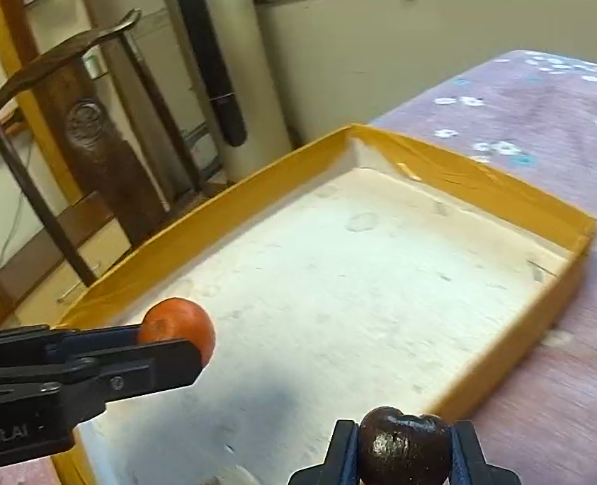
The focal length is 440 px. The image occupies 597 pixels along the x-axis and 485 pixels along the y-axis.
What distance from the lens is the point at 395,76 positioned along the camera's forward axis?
63.08 inches

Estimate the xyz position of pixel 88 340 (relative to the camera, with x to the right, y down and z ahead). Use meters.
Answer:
(-0.096, 0.038, 0.176)

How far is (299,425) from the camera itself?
210 mm

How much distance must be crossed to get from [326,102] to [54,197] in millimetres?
1324

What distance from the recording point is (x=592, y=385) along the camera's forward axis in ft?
0.569

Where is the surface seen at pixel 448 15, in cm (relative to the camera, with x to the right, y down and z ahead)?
(45.2, -79.5, 127.9)

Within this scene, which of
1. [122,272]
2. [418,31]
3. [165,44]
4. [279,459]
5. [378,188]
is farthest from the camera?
[165,44]

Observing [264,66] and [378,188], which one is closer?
[378,188]

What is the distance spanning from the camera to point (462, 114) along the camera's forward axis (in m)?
0.450

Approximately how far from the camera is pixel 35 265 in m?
1.545

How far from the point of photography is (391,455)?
0.321 feet

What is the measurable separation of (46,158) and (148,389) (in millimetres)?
1975

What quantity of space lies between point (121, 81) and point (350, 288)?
6.121 ft

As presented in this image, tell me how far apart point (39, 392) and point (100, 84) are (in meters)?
1.913

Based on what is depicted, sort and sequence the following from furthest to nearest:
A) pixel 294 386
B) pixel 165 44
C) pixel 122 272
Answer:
pixel 165 44, pixel 122 272, pixel 294 386

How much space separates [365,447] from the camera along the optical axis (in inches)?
4.03

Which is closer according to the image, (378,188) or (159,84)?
(378,188)

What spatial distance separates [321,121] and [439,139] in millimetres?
1735

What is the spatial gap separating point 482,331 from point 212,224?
0.697 feet

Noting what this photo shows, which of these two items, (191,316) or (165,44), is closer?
(191,316)

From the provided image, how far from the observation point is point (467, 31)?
126.2cm

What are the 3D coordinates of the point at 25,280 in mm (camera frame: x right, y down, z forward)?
(-1099, 91, 1483)

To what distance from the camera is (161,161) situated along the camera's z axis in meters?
2.040
